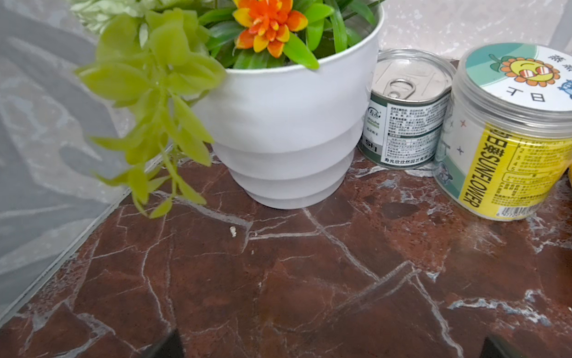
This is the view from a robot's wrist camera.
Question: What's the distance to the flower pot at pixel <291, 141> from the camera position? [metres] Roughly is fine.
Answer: 0.17 m.

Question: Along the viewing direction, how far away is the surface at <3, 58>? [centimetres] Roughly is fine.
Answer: 24 cm.

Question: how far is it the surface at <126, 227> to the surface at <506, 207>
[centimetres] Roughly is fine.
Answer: 27 cm.

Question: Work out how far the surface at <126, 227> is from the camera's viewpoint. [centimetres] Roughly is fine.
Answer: 25 cm.

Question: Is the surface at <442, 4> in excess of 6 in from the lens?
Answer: Yes.

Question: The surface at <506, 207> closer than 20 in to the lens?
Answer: Yes.

